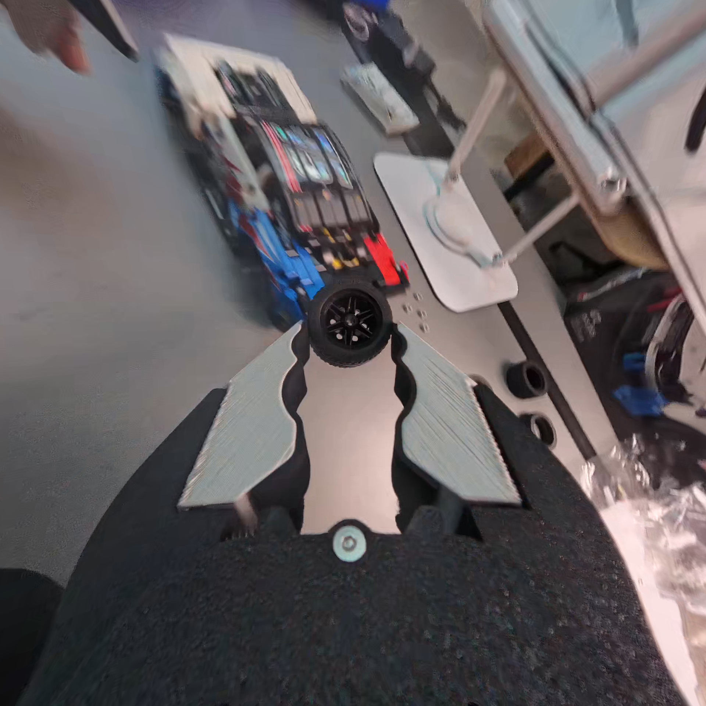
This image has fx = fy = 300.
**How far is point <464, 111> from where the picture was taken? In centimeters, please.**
Somewhere near 226.3 centimeters.

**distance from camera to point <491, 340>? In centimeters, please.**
35.8 centimeters or so.

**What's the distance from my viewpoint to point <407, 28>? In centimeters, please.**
I'd say 230.5 centimeters.

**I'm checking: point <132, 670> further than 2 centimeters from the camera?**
yep

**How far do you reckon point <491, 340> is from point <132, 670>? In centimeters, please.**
Best guess: 37.9 centimeters.

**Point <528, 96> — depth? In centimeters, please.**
About 24.6 centimeters.

